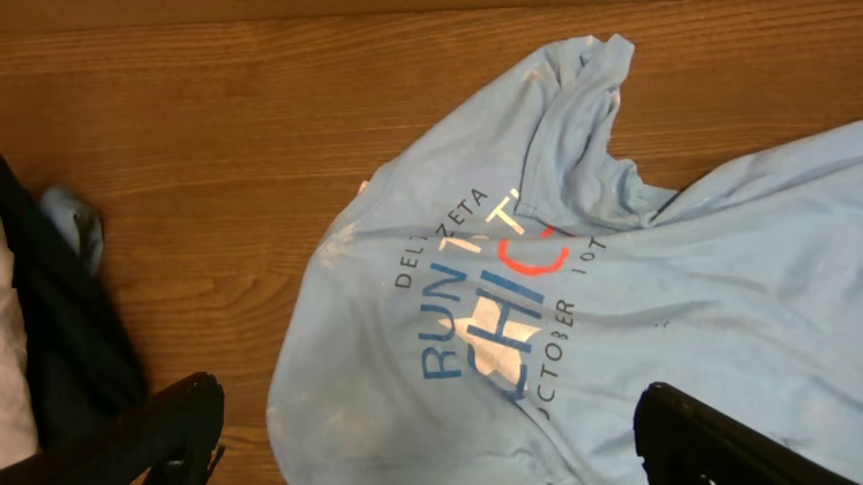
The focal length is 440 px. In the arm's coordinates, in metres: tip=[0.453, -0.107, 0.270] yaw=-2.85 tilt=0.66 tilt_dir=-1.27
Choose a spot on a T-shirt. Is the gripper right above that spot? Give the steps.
T-shirt: at (529, 283)
Spot straight below the gripper: (433, 352)
Gap right in the image: about 0.078 m
Gap up in the image: about 0.056 m
Image right, in the arm's axes = (cos(yaw), sin(yaw)) = (cos(-2.85), sin(-2.85)) = (-0.958, -0.287)
Image up, in the arm's axes = (-sin(yaw), cos(yaw)) = (0.287, -0.958)
Move = gap right * image right + gap up * image up = 0.078 * (-0.958, -0.287) + 0.056 * (0.287, -0.958) = (-0.059, -0.076) m
Target = tip + move = (0.453, -0.107) + (-0.059, -0.076) = (0.394, -0.183) m
Length of the move = sqrt((-0.059)^2 + (-0.076)^2) = 0.096 m
Lined up (within 0.02 m)? 0.096 >= 0.02, so no
